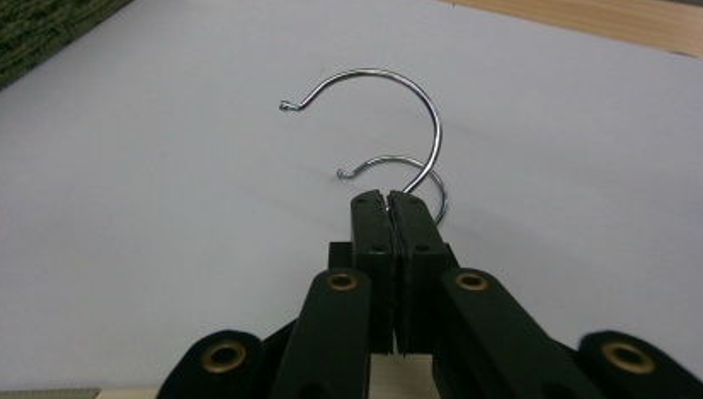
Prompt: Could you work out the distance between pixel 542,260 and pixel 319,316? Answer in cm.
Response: 12.1 cm.

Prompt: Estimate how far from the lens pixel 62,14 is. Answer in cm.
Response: 24.3 cm.

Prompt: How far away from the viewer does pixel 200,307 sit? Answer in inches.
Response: 5.9 in.

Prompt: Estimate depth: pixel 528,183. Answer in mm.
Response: 170 mm.

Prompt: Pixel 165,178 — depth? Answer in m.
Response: 0.187 m.

